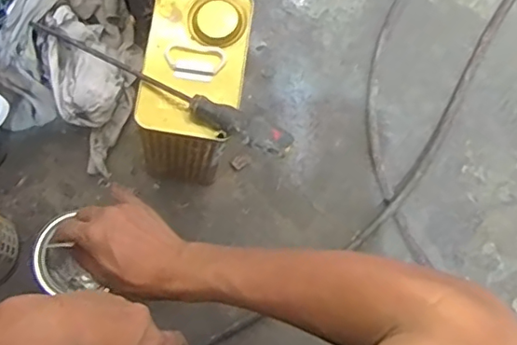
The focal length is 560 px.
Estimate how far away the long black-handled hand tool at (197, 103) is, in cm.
57.0
